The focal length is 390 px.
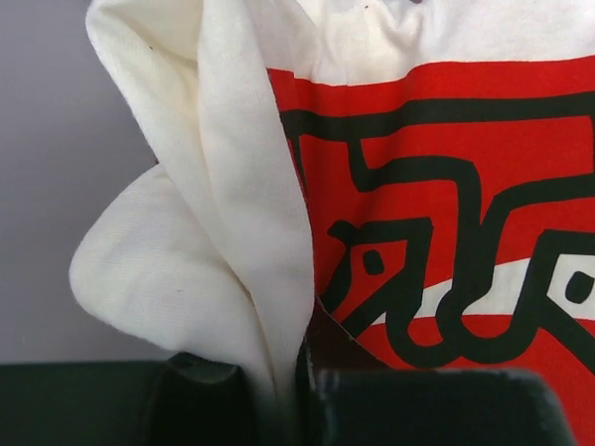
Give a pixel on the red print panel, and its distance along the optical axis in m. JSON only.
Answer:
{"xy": [462, 168], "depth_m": 0.136}

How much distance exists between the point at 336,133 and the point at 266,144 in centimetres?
5.8

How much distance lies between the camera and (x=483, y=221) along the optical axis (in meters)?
0.133

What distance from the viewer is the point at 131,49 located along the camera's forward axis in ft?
0.352

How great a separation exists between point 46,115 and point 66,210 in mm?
46

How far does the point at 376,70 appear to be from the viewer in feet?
0.491

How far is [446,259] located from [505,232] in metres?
0.022

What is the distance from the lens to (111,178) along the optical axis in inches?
8.71

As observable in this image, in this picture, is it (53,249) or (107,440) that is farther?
(53,249)

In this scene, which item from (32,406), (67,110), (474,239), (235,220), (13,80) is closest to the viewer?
(32,406)

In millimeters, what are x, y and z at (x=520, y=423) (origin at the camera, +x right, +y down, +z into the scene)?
(18, 16, 30)

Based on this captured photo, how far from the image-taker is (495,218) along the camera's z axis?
0.436 feet

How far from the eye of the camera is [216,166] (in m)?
0.097

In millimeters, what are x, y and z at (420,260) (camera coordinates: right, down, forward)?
(44, 13, 136)

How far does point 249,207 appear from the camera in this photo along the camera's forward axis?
9.5 centimetres

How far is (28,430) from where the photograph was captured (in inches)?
1.22

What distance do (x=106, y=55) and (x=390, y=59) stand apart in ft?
0.328

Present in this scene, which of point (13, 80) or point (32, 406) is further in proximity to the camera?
point (13, 80)

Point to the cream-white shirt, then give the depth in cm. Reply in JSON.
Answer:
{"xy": [233, 178], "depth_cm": 9.5}
